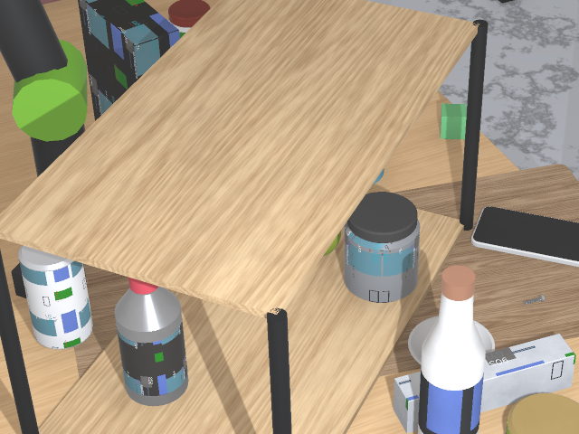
**From where this photo was taken, how far away is the bottle at 151,344? Roughly is fine. Tell me briefly.**
It's roughly 1.3 m from the lens.

**Estimate the camera's range to the block at 453,121. Roughly is fine. Tell me briefly.**
Estimated at 1.7 m.

**Is the can at 56,298 less than 2 m away from where the picture was taken? Yes or no?**
yes

